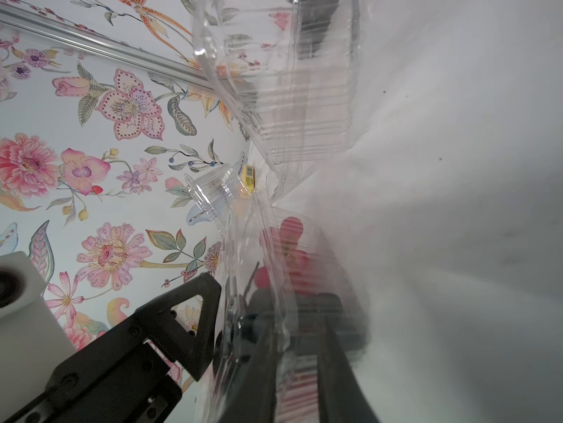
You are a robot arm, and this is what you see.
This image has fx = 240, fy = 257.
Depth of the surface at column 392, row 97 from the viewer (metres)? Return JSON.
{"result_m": 0.128}

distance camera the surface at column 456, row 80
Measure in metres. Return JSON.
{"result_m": 0.092}

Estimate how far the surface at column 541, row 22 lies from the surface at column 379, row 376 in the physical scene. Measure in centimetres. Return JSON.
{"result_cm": 14.4}

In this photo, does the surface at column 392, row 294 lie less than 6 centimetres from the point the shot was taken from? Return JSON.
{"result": false}

